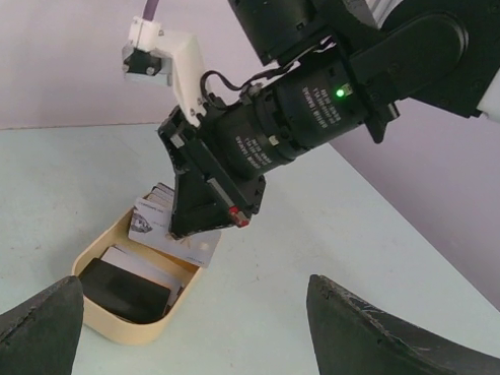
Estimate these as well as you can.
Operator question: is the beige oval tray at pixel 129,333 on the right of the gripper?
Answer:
No
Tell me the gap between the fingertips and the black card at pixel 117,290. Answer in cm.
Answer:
About 29.0 cm
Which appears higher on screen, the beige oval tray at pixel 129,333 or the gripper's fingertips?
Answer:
The gripper's fingertips
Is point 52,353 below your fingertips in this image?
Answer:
Yes
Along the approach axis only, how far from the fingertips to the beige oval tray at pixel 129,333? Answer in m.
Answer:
About 0.098 m
